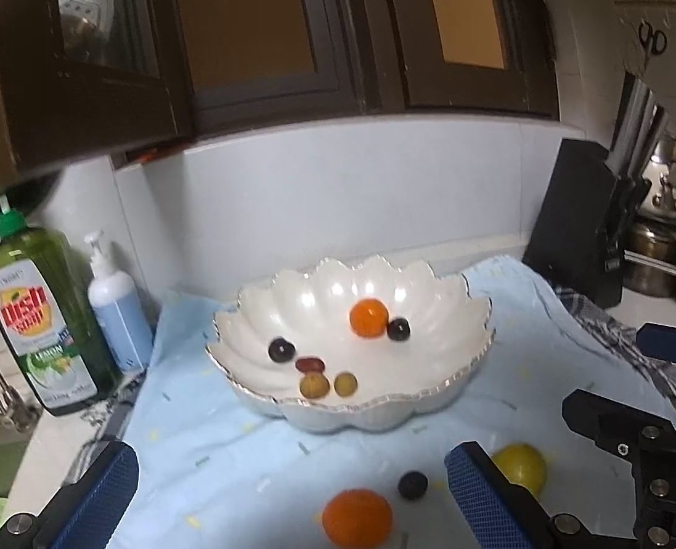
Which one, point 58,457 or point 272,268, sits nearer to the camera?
point 58,457

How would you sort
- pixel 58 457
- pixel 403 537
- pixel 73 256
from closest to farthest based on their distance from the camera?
pixel 403 537 → pixel 58 457 → pixel 73 256

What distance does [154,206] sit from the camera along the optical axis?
42.4 centimetres

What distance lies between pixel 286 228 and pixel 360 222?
0.335ft

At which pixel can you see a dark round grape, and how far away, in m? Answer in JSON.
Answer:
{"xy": [413, 483], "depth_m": 0.242}

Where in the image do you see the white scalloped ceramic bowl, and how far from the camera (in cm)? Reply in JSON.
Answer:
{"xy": [352, 349], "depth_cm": 42.3}

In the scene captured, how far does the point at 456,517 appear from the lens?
0.721 feet

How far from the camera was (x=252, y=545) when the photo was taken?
209 millimetres

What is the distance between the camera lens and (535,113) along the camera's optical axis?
24.25 inches

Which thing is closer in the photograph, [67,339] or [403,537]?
[403,537]

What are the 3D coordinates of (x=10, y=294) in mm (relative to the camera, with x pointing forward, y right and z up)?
(286, -336, -5)

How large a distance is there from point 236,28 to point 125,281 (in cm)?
43.8

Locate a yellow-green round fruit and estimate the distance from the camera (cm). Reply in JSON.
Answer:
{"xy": [522, 467], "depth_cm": 21.1}

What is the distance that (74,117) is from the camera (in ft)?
0.611

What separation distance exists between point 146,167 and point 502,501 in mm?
465

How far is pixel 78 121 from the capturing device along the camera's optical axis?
0.192 metres

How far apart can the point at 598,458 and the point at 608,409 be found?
19.9 centimetres

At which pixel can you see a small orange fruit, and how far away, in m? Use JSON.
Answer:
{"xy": [368, 318], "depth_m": 0.423}

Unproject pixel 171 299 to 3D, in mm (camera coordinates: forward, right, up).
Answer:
(455, -213, -28)

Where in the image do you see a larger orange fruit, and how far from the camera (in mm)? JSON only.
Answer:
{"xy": [357, 520], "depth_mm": 199}

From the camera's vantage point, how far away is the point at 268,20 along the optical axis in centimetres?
51.9

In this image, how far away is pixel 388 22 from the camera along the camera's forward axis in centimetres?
48.9
